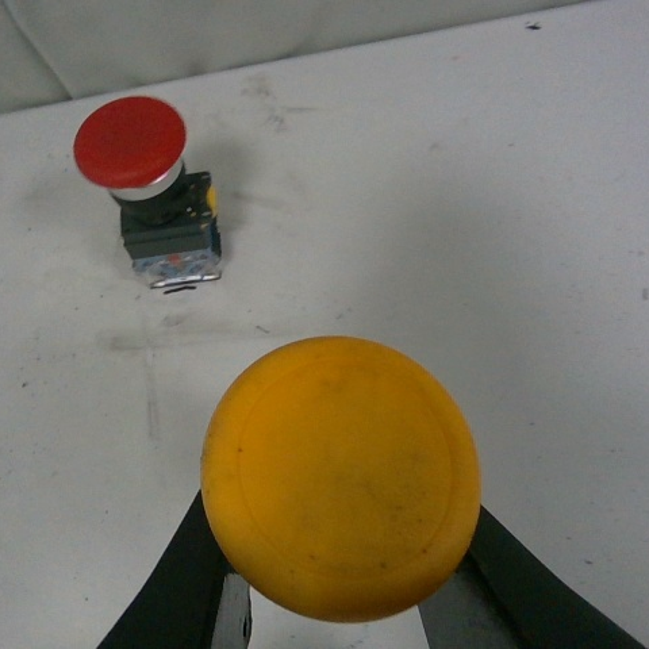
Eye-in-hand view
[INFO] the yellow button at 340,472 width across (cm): 4
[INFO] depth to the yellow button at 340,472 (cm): 7
